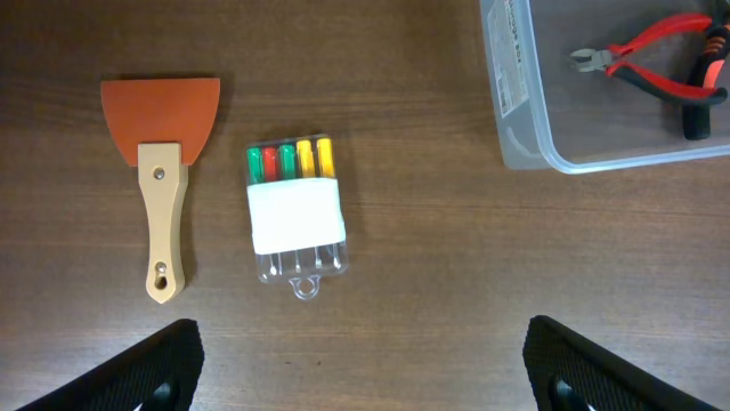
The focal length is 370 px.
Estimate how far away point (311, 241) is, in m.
0.282
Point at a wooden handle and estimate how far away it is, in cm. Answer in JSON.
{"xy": [163, 171], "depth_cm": 29.8}
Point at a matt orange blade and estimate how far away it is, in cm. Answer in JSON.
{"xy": [157, 110], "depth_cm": 29.9}
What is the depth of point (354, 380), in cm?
31.0
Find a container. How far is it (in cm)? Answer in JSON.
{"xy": [298, 224], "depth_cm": 28.2}
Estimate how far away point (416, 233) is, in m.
0.310
